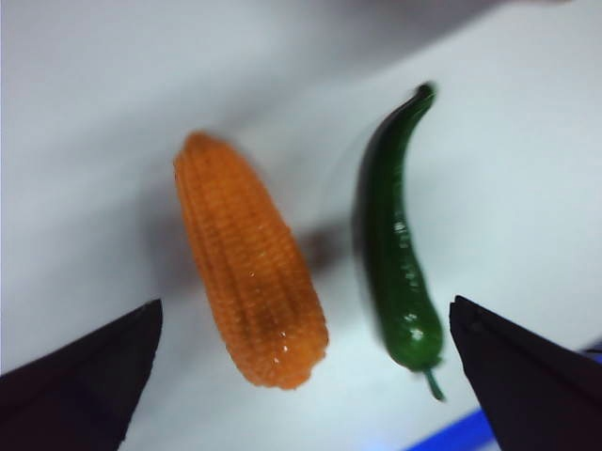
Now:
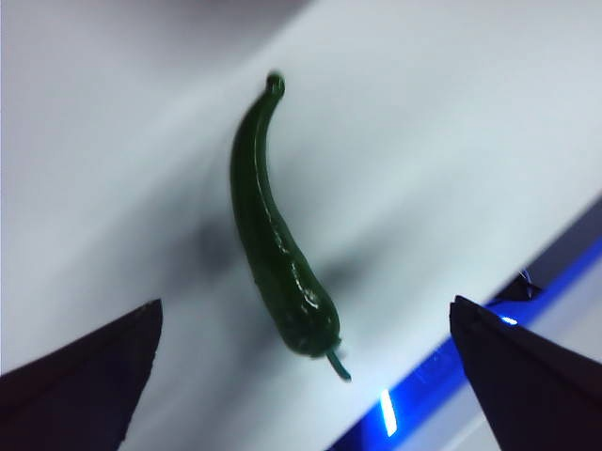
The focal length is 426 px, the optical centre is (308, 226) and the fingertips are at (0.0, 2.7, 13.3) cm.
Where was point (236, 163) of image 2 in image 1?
[377, 162]
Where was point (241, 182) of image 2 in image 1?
[380, 183]
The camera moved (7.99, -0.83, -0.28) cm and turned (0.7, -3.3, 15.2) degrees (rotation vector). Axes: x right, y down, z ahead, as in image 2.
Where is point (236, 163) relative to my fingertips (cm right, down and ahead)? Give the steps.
In image 1: (377, 162)
Lens distortion: small
With the camera's turn undone = (377, 162) rotated by (-0.7, 3.3, -15.2) degrees = (383, 147)
Parallax in x = 383 - 236 = 147 px
Pixels from centre = 383 - 308 = 75 px
Depth = (focal length * move right - pixels from centre * move ahead) / parallax = (426 * 7.99 - 75 * (-0.28)) / 147 = (3403.74 - (-21)) / 147 = 3424.74 / 147 = 23.3 cm
Right of the camera = (x - centre x) * depth / focal length = (236 - 308) * 23.3 / 426 = -3.9 cm
Down from the camera = (y - centre y) * depth / focal length = (163 - 226) * 23.3 / 426 = -3.4 cm
Offset = (right, down, depth) - fingertips = (-3.9, -3.4, 23.3) - (0.0, 2.7, 13.3) = (-3.9, -6.1, 10.0) cm
If I closed now, would that point be between the fingertips? no
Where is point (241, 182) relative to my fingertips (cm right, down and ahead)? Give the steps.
In image 1: (380, 183)
Lens distortion: small
With the camera's turn undone = (380, 183) rotated by (-0.7, 3.3, -15.2) degrees = (392, 167)
Parallax in x = 392 - 241 = 151 px
Pixels from centre = 392 - 308 = 84 px
Depth = (focal length * move right - pixels from centre * move ahead) / parallax = (426 * 7.99 - 84 * (-0.28)) / 151 = (3403.74 - (-23.52)) / 151 = 3427.26 / 151 = 22.7 cm
Right of the camera = (x - centre x) * depth / focal length = (241 - 308) * 22.7 / 426 = -3.6 cm
Down from the camera = (y - centre y) * depth / focal length = (182 - 226) * 22.7 / 426 = -2.3 cm
Offset = (right, down, depth) - fingertips = (-3.6, -2.3, 22.7) - (0.0, 2.7, 13.3) = (-3.6, -5.0, 9.4) cm
If I closed now, would that point be between the fingertips? no
